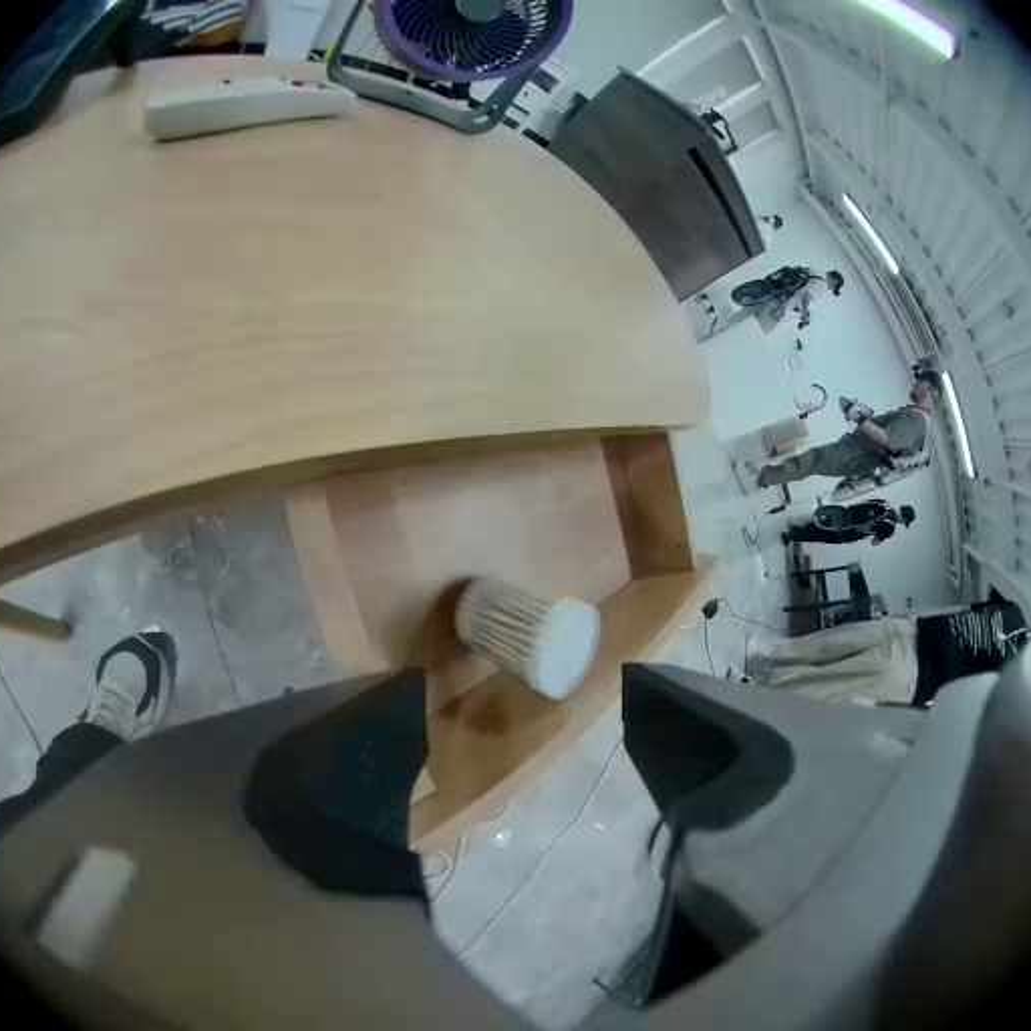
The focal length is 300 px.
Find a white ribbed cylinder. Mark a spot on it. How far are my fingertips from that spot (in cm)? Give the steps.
Where the fingertips would meet: at (544, 659), depth: about 11.0 cm
White ribbed cylinder: at (544, 643), depth: about 14.3 cm
Forward = object depth - fingertip depth = 14.3 - 11.0 = 3.3 cm
Right of the fingertips: about 0.3 cm
Down from the fingertips: about 0.7 cm
Distance = sqrt(forward^2 + right^2 + down^2) = sqrt(3.3^2 + 0.3^2 + 0.7^2) = 3.4 cm
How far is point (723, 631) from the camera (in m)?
1.306
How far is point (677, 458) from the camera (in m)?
0.309
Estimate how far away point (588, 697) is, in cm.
16.8
